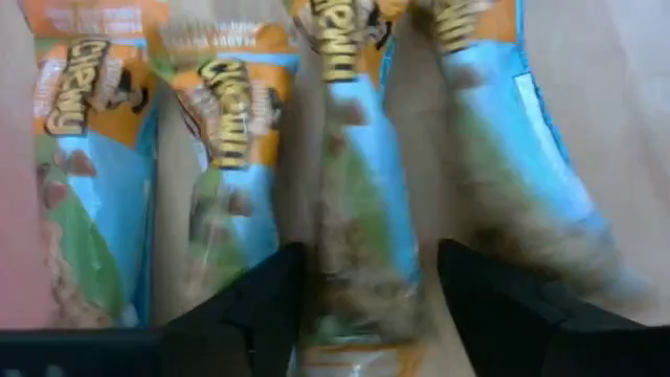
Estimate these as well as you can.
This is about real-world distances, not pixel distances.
point-to-point distance the spot at [455, 204]–the spot at [69, 218]	11.4 cm
point-to-point distance the spot at [357, 40]–the spot at [135, 30]	6.8 cm
point-to-point distance the spot at [474, 73]–the spot at [427, 78]	2.9 cm
